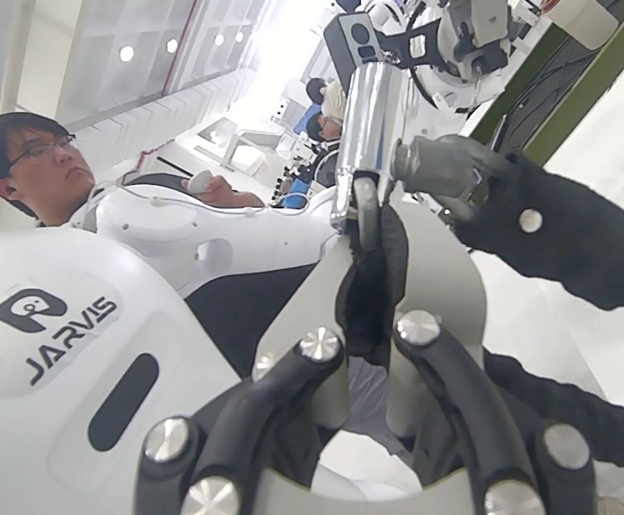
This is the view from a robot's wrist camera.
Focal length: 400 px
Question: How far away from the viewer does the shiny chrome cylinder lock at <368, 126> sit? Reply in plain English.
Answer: I'd estimate 11.8 centimeters.

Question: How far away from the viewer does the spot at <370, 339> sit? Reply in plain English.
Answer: I'd estimate 11.6 centimeters.

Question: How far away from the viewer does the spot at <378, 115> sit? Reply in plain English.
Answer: I'd estimate 11.8 centimeters.

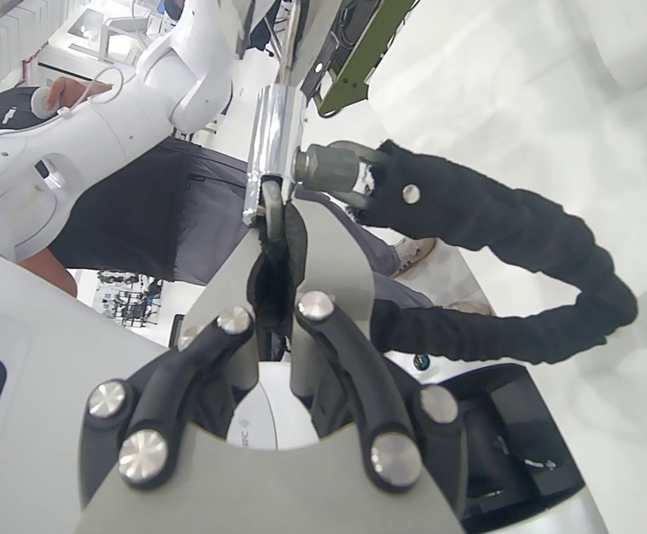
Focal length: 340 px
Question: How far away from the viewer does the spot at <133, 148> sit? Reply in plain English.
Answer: I'd estimate 38.0 centimeters.

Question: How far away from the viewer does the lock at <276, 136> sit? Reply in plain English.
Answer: I'd estimate 11.5 centimeters.

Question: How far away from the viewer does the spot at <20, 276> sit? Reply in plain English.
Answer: I'd estimate 22.8 centimeters.

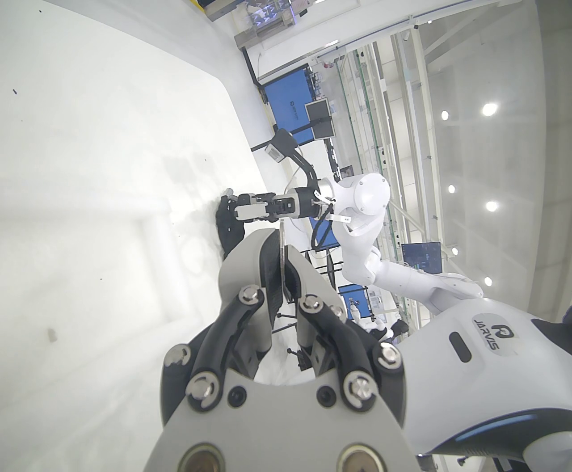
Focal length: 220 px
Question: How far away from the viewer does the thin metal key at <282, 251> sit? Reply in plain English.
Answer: I'd estimate 12.0 centimeters.

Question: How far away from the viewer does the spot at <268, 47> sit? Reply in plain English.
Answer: I'd estimate 358.1 centimeters.

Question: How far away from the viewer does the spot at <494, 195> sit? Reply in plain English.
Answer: I'd estimate 381.5 centimeters.

